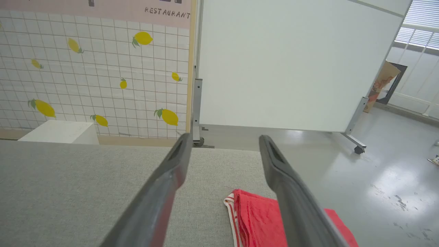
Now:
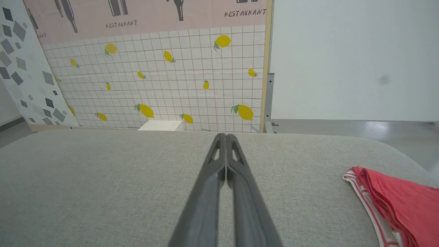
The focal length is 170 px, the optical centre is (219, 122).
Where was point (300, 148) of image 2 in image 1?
[196, 167]
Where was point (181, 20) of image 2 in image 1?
[91, 5]
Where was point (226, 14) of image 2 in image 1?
[147, 10]
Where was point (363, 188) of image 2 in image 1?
[236, 214]
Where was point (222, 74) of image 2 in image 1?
[142, 74]
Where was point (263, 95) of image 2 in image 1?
[187, 100]
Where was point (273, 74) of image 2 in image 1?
[201, 80]
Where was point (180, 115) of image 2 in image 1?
[91, 116]
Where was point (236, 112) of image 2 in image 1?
[159, 116]
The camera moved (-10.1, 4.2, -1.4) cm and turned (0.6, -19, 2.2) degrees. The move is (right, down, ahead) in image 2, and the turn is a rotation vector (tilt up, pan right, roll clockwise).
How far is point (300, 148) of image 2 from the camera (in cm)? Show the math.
Same point in image 1: (196, 167)
Lens distortion: small
With the camera's turn undone = (196, 167) rotated by (-0.6, 19, -2.2) degrees = (255, 169)
Disparity in x = 255 − 300 = -45 px
Pixels from centre = 255 − 219 = 36 px
Depth = (focal length × move right − pixels from centre × move ahead) ÷ disparity = (170 × (-10.1) − 36 × (-1.4)) ÷ (-45) = (-1717 − (-50.4)) ÷ (-45) = -1666.6 ÷ (-45) = 37.0 cm
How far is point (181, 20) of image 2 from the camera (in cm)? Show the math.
Same point in image 1: (91, 5)
Lens distortion: too large to triangulate
Depth by eye ≈ 76.7 cm
